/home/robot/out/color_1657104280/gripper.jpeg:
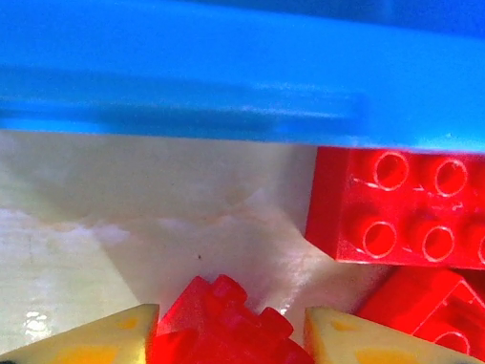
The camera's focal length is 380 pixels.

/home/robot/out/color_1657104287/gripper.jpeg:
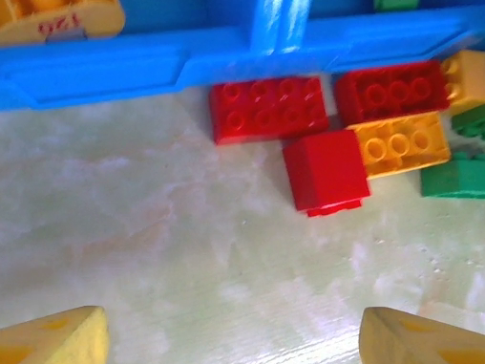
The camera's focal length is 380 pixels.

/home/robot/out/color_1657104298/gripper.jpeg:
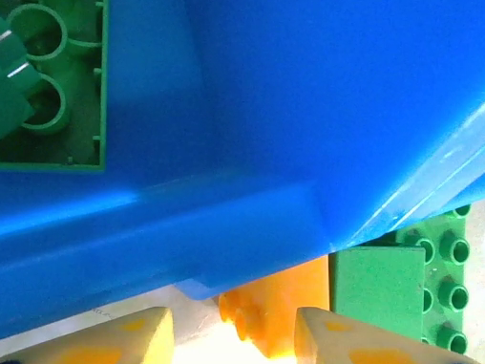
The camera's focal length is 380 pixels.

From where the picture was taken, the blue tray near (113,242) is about 6.0 centimeters away.
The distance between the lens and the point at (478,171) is 7.0 centimeters.
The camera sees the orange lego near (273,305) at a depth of 9.7 centimeters.
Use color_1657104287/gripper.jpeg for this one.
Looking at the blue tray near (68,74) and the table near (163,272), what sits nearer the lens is the blue tray.
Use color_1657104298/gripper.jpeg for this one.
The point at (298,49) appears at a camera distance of 7.3 centimeters.
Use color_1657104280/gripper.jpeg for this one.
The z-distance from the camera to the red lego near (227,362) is 7.6 centimeters.
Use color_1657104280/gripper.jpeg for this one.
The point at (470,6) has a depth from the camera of 10.9 centimeters.
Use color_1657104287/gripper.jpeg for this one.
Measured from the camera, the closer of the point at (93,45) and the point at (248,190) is the point at (93,45).
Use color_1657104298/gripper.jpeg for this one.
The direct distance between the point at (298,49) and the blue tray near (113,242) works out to 4.9 centimeters.
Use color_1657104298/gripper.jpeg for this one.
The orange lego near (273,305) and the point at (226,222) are 4.0 centimeters apart.
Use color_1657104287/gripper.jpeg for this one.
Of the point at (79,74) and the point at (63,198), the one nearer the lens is the point at (79,74).
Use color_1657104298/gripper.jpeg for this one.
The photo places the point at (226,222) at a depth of 6.7 centimeters.
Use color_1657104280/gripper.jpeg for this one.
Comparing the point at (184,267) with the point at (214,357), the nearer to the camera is the point at (214,357).
